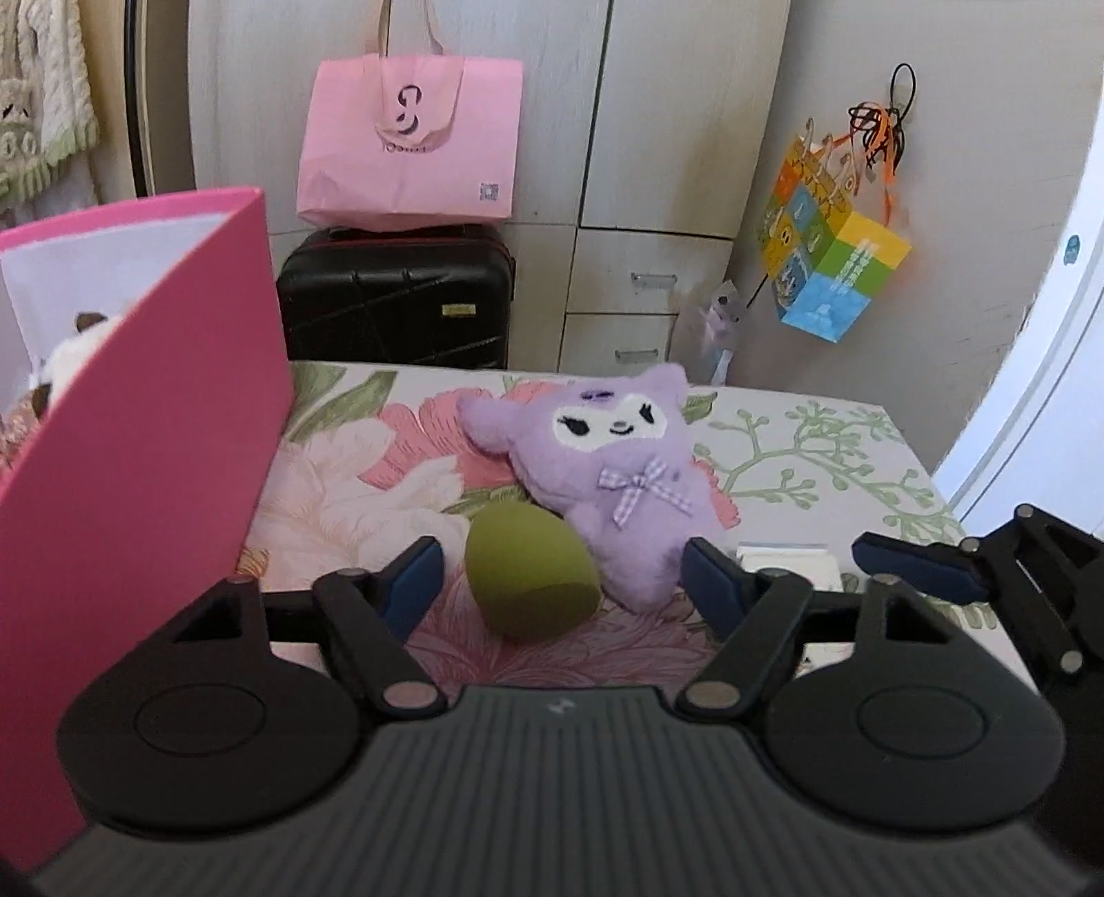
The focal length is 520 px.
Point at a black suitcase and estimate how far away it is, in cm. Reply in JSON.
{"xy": [397, 297], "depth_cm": 67.2}
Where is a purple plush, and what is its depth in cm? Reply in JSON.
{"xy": [608, 477], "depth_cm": 18.7}
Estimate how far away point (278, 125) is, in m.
0.644
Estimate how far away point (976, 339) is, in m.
0.445
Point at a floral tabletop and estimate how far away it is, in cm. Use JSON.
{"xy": [815, 442], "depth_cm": 27.3}
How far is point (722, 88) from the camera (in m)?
0.758
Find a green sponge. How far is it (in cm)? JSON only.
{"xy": [528, 577], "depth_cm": 15.0}
